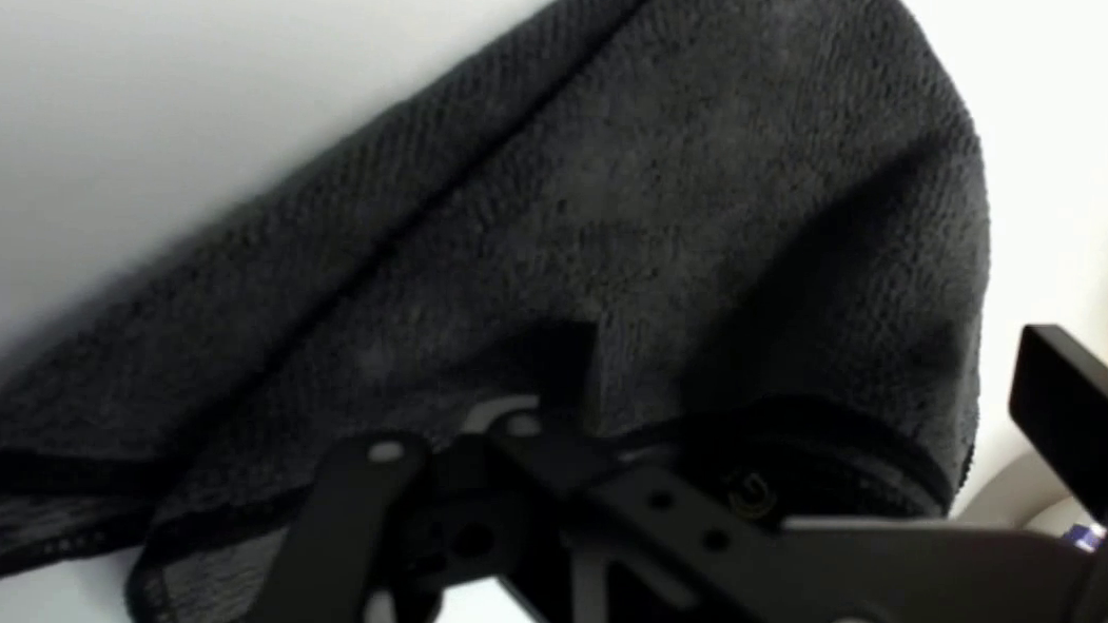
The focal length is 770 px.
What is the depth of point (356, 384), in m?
0.144
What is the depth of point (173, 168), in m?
0.136
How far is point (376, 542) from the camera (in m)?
0.090
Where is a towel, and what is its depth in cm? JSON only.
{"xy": [648, 230], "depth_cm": 17.1}
